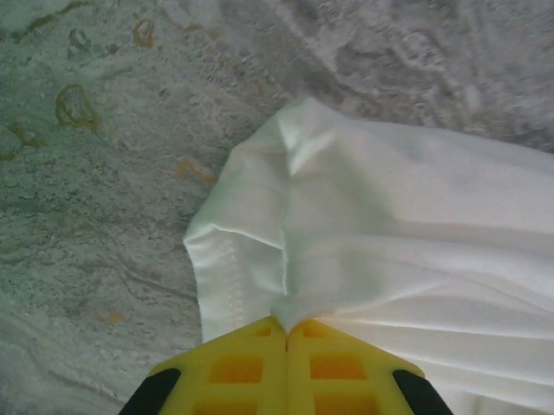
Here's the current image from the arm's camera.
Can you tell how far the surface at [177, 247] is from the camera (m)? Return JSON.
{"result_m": 0.124}
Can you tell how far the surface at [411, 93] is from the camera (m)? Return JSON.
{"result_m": 0.123}
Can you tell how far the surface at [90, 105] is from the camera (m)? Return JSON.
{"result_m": 0.113}
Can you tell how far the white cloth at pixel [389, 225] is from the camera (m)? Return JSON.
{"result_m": 0.114}
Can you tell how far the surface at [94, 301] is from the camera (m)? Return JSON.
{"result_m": 0.124}
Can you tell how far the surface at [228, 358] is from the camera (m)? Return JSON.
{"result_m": 0.071}
